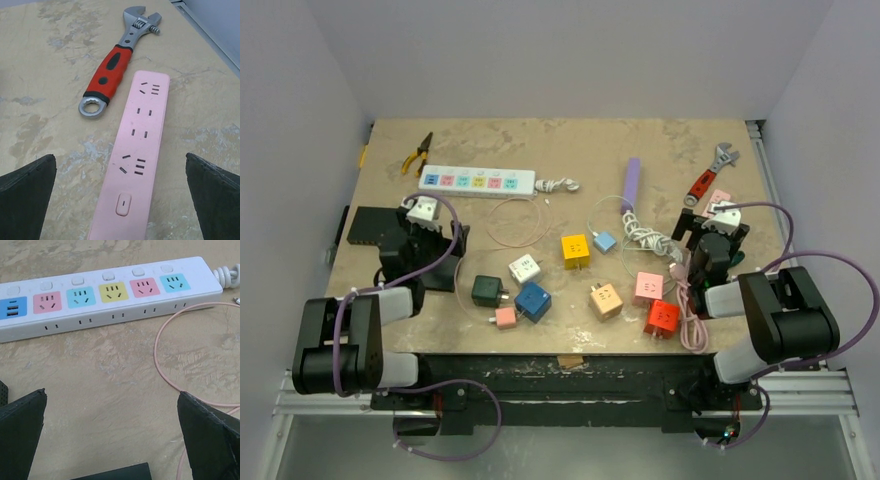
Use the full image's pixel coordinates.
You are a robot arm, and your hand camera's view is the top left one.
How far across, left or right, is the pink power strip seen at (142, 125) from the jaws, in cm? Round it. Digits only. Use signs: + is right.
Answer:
2
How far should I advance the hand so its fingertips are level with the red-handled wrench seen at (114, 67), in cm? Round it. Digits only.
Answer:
17
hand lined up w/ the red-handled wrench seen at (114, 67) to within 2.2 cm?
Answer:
No.
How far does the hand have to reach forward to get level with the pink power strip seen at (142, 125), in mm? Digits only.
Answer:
70
